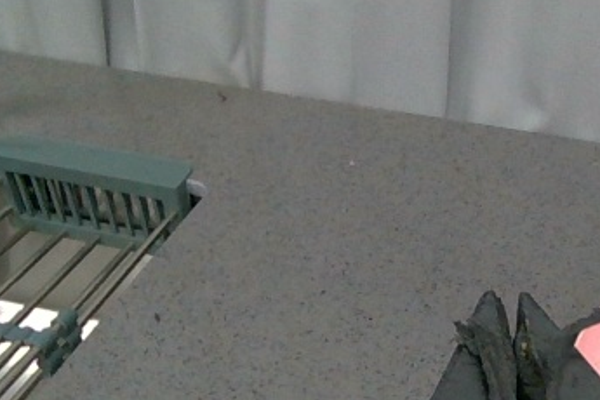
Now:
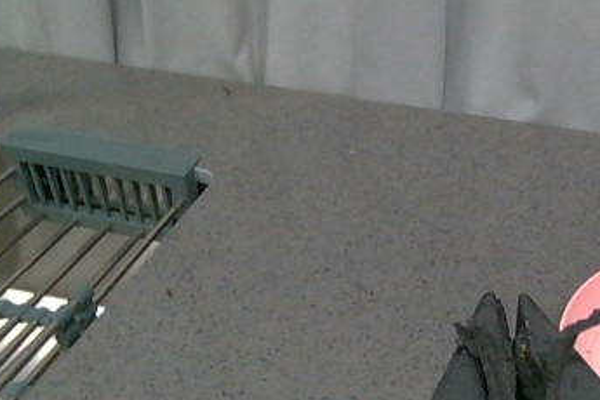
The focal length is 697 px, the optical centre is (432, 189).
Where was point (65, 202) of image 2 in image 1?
[52, 213]
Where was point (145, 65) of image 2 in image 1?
[138, 68]
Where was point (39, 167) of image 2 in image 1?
[25, 177]
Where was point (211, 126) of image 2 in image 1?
[205, 134]
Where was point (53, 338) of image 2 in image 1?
[35, 362]
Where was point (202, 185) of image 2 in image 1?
[195, 197]
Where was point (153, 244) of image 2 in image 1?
[145, 257]
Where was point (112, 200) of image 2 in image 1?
[101, 212]
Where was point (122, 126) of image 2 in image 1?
[113, 133]
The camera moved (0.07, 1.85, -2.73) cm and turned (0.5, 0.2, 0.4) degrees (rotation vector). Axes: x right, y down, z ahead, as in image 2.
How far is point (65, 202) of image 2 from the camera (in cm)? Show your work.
Match in image 1: (52, 213)
Lens distortion: small
Corrected for the turn = (52, 213) rotated by (-0.5, -0.2, -0.4) degrees = (49, 222)
Shift in y = 222 - 202 = 20 px
Pixels from centre = 222 - 189 = 33 px
Depth = (focal length * move down - pixels from centre * move ahead) / shift = (697 * 1.85 - 33 * (-2.73)) / 20 = (1289.45 - (-90.09)) / 20 = 1379.54 / 20 = 69.0 cm
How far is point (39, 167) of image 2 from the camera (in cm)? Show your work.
Match in image 1: (25, 177)
Lens distortion: small
Corrected for the turn = (25, 177) rotated by (-0.5, -0.2, -0.4) degrees = (22, 186)
Shift in y = 186 - 167 = 19 px
Pixels from centre = 186 - 189 = -3 px
Depth = (focal length * move down - pixels from centre * move ahead) / shift = (697 * 1.85 - (-3) * (-2.73)) / 19 = (1289.45 - 8.19) / 19 = 1281.26 / 19 = 67.4 cm
